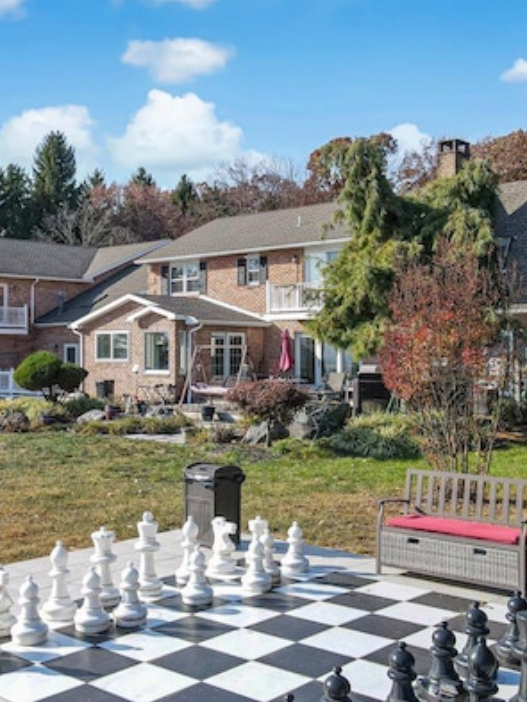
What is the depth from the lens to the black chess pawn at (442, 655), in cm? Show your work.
Opposite edges: (439, 623), (440, 683)
Physical span parallel to the image plane ~ 31.7 cm
Span in the image = sqrt((440 - 439)**2 + (683 - 623)**2) = 60 px
Focal length ~ 820 px
Depth = focal length * physical span / span in the image = 820 * 31.7 / 60 = 433.2 cm
